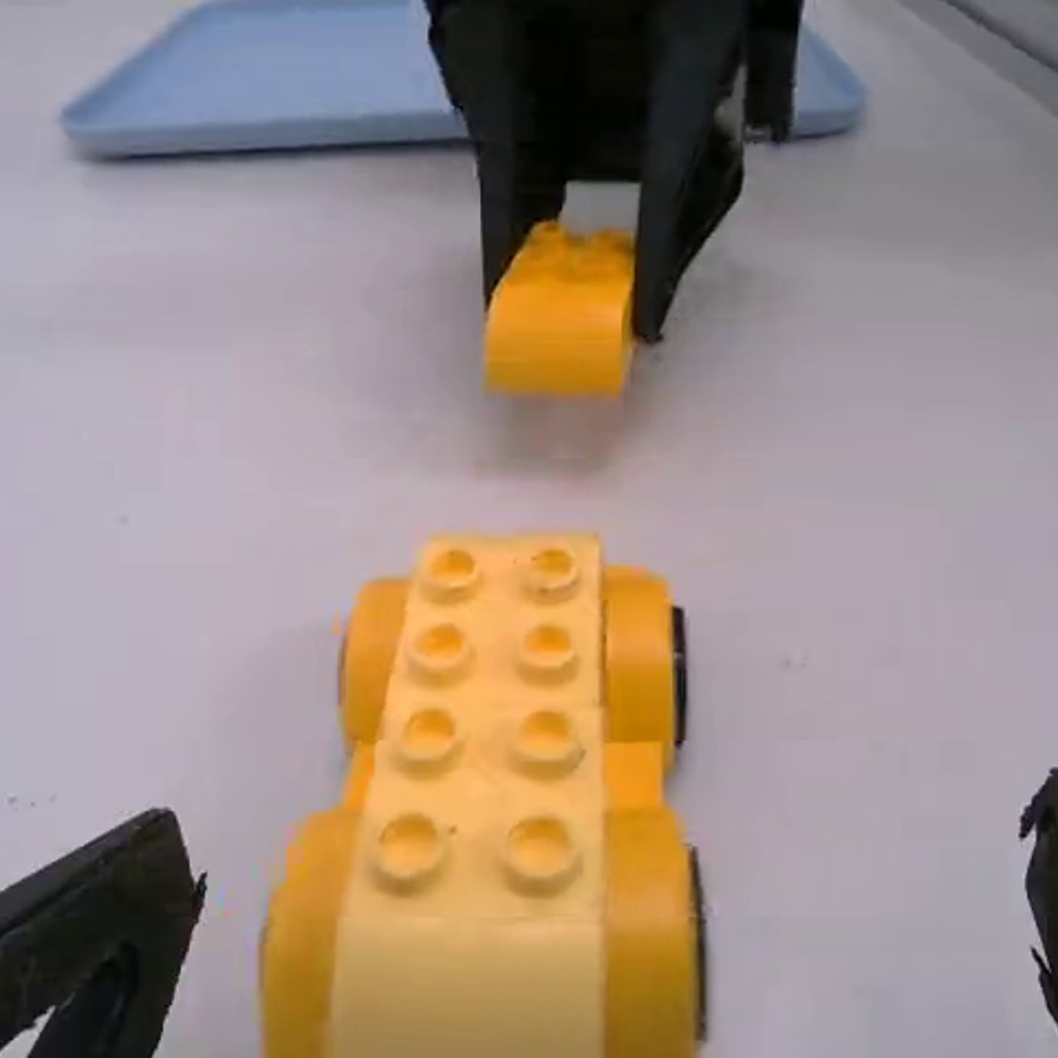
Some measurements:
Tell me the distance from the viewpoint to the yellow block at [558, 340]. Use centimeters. Depth: 19.7 cm.
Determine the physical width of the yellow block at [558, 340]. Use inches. Approximately 1.3 in.
